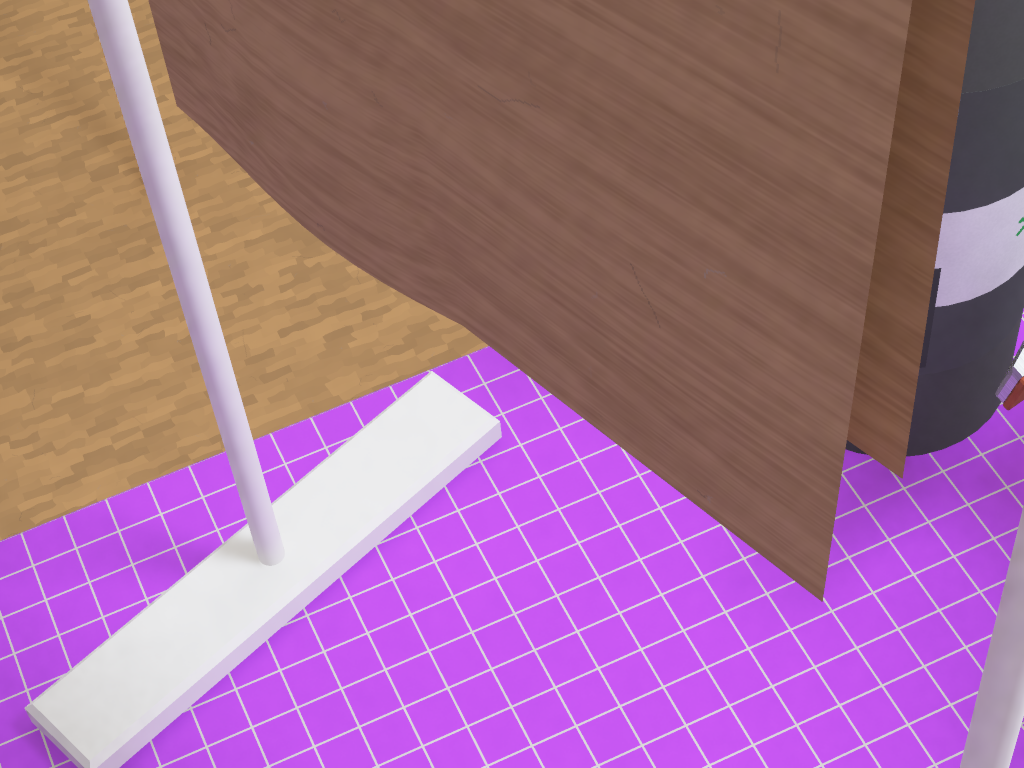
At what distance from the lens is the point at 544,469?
23.56 inches

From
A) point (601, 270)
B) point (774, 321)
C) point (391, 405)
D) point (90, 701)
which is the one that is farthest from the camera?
point (391, 405)

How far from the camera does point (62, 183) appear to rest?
1.972 metres

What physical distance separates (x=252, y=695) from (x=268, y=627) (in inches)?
0.78

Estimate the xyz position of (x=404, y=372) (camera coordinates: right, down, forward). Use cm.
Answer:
(-9.8, -1.1, 179.1)

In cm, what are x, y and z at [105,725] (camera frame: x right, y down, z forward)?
(-11.2, 9.4, 54.0)

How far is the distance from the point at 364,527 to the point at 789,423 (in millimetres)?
299

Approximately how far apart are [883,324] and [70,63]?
1.898m

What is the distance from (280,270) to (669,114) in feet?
5.356

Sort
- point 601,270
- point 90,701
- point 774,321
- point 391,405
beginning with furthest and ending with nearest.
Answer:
point 391,405 > point 90,701 > point 601,270 > point 774,321

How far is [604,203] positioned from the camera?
29.2 centimetres

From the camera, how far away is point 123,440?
1764 millimetres

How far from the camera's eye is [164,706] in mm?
544

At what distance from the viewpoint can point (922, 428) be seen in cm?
58.2

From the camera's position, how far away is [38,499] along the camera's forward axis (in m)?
1.730

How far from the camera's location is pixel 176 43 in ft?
1.236

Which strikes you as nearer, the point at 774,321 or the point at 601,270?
the point at 774,321

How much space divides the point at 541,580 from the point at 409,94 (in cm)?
27.8

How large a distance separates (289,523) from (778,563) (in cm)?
28.2

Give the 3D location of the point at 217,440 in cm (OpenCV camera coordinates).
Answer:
(-26.4, 5.1, 175.7)

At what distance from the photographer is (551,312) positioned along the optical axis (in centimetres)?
32.6

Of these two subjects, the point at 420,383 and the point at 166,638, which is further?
the point at 420,383
